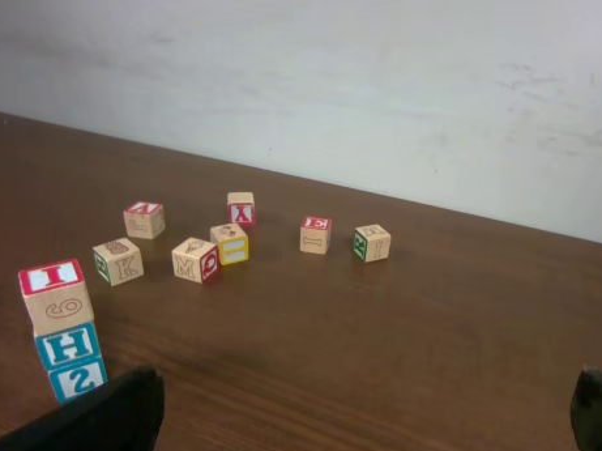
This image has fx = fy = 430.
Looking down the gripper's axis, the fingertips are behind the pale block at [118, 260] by 10.4 inches.
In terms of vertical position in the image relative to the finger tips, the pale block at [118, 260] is further up.
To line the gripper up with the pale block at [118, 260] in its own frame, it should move 8.9 inches to the left and 4.3 inches down.
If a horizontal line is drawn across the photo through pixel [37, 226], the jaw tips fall below it.
